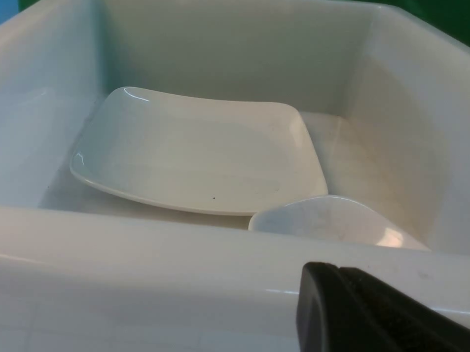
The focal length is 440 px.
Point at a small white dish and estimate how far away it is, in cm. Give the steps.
Location: (179, 153)
Edges: (79, 140), (320, 166)
Span in the image = √((320 − 79)² + (166 − 140)²) = 242 px
Actual span ≈ 26.2 cm
Distance from the camera = focal length × actual span ÷ span in the image = 440 × 26.2 ÷ 242 = 47.6 cm
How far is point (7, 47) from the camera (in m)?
0.342
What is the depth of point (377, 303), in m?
0.095
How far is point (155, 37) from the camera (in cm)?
57.4
